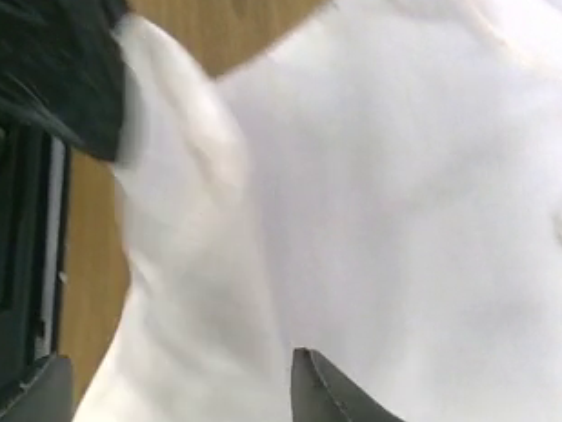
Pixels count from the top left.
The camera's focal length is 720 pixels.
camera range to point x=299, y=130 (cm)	33
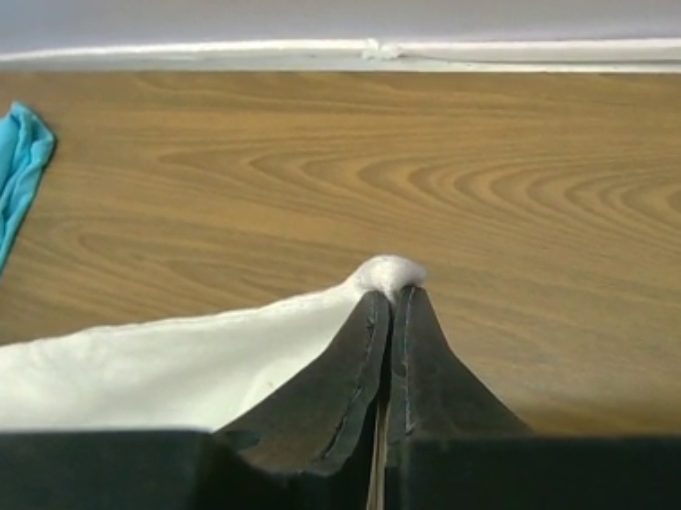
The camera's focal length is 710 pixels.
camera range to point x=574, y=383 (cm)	29
